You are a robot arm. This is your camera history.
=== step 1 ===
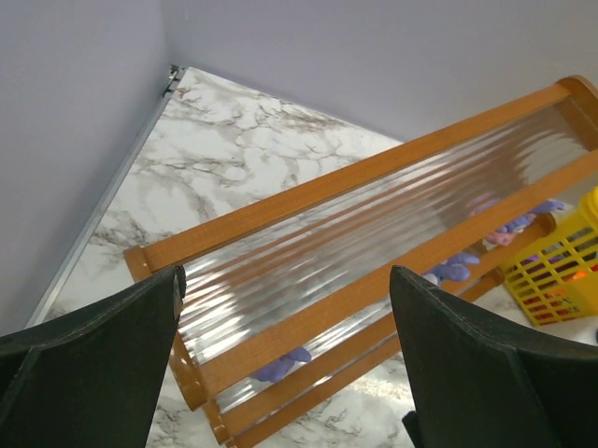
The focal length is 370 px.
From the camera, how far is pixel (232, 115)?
Depth: 65.4 centimetres.
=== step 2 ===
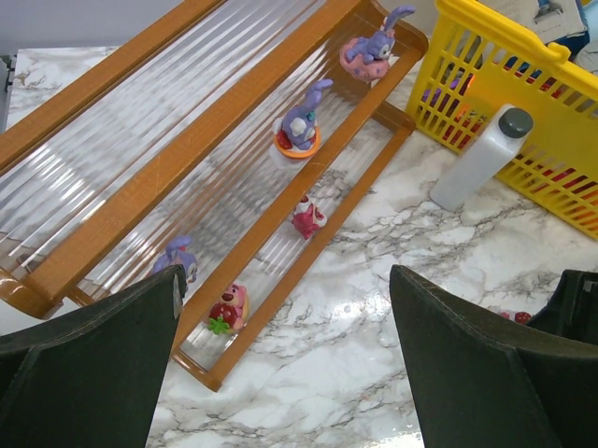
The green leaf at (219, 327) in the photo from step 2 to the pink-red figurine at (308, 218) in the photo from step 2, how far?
Best guess: 17.3 centimetres.
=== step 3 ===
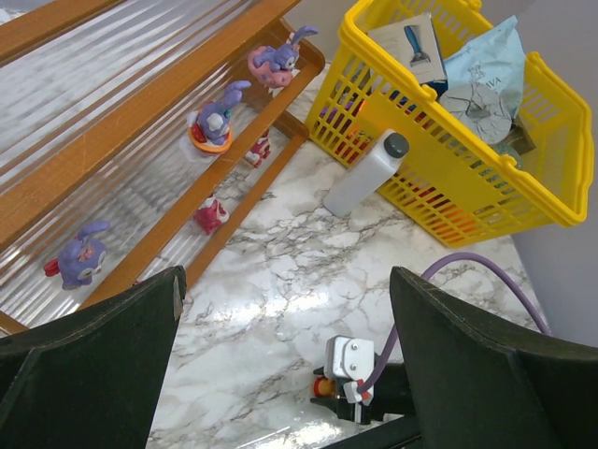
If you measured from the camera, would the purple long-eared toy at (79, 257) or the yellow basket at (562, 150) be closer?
The purple long-eared toy.
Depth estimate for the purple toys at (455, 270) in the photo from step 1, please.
Somewhere near 32.3 centimetres.
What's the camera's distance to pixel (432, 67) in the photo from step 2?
50.0 centimetres from the camera.
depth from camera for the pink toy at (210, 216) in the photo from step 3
Roughly 48.3 centimetres from the viewpoint.
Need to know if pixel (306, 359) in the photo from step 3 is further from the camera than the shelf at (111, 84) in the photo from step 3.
yes
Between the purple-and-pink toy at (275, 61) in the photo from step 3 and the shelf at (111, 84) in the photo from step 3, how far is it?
Around 24.8 centimetres, point to point.
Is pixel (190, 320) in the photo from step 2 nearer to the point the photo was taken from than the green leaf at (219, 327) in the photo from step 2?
yes
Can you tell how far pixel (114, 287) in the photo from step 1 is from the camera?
50.2 centimetres or so.
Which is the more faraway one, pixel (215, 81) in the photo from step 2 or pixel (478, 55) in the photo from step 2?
The more distant is pixel (478, 55) in the photo from step 2.
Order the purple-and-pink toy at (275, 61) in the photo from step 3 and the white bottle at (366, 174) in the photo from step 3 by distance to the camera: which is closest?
It's the purple-and-pink toy.
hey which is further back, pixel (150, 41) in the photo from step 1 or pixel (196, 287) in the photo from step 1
That's pixel (150, 41) in the photo from step 1.
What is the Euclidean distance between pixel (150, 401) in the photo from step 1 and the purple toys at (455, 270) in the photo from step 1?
About 27.8 centimetres, straight-line.
